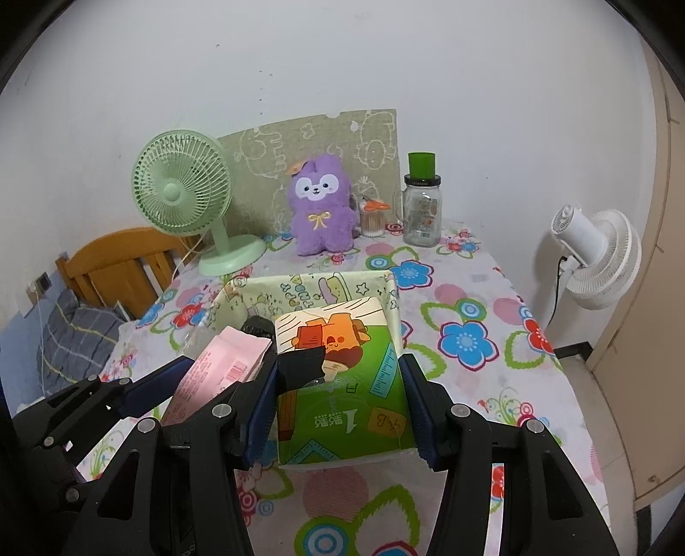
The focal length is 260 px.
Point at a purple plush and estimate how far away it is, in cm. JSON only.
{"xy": [324, 219], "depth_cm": 50.7}
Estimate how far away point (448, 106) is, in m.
0.45
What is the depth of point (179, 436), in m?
0.06
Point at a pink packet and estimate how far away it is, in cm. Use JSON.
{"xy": [234, 354], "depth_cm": 14.1}
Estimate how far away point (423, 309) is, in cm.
36.5
